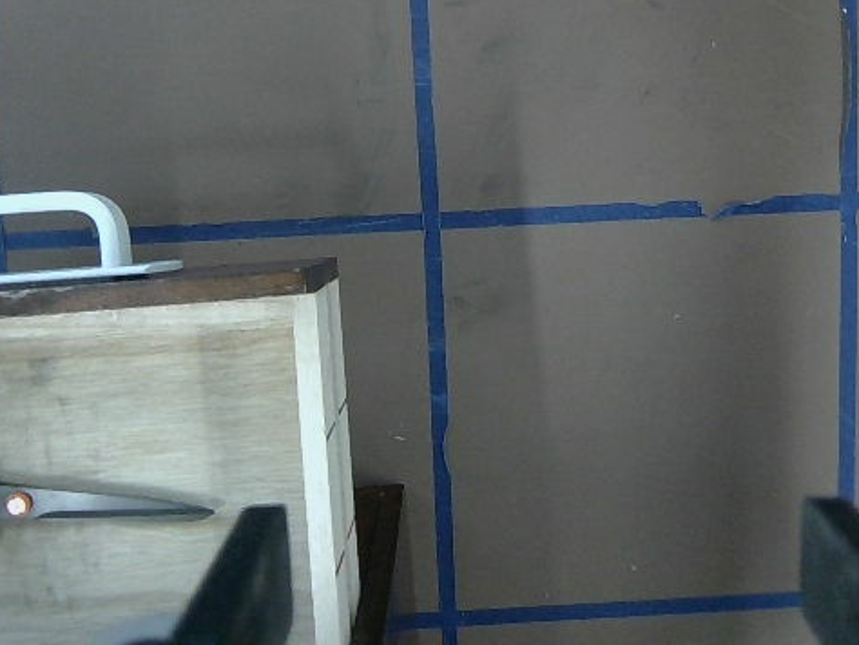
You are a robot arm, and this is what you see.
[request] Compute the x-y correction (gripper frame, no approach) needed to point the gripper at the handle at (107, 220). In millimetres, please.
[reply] Shift 155 millimetres to the left and 40 millimetres up.
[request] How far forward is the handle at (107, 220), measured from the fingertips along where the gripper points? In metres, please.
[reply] 0.168 metres more.
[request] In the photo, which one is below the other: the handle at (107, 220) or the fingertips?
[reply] In the photo, the fingertips are below the handle at (107, 220).
